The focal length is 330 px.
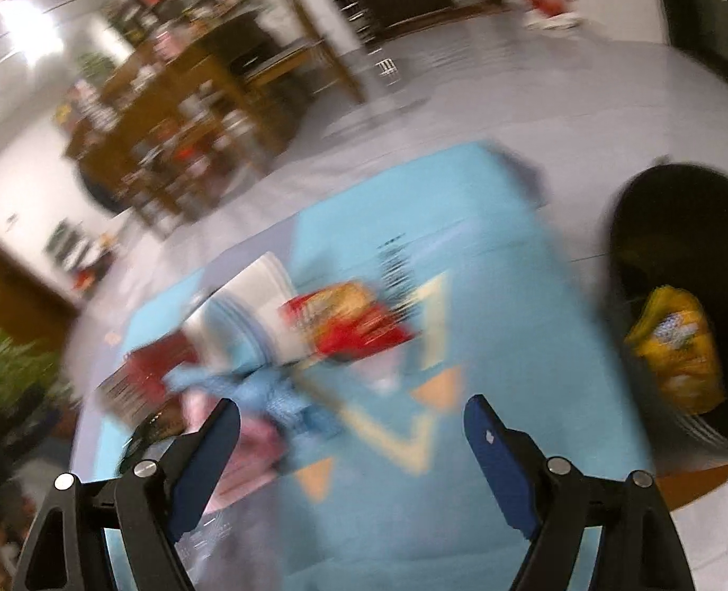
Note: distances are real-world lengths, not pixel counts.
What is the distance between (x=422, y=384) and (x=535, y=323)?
8.5 centimetres

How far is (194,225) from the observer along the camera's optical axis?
1.642 meters

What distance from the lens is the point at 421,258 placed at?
0.268m

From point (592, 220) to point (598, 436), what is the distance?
611 mm

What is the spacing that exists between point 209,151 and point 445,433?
2181 millimetres

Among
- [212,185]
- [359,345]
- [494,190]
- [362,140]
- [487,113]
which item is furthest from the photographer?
[212,185]

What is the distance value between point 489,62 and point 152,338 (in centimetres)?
174.9

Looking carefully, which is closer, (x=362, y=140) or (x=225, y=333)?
(x=225, y=333)

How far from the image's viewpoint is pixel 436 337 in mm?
223

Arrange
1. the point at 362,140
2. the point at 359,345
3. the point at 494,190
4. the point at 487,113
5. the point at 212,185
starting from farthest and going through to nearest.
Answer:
the point at 212,185, the point at 362,140, the point at 487,113, the point at 494,190, the point at 359,345

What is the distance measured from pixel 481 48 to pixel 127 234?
364.1 centimetres

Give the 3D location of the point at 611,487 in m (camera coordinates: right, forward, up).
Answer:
(0.069, 0.059, -0.051)

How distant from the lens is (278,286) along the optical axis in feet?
0.839

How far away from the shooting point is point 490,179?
0.933 feet

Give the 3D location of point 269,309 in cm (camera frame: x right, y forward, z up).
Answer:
(-7.3, 24.7, -1.1)

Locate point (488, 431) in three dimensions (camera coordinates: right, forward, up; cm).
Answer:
(4.0, 9.2, -4.3)

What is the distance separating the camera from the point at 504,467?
7.9 cm

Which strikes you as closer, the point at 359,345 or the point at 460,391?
the point at 460,391

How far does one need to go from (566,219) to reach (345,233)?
1.766ft

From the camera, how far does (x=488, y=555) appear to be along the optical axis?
5.06 inches

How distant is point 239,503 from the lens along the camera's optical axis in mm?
214

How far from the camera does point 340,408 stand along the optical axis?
0.742 feet
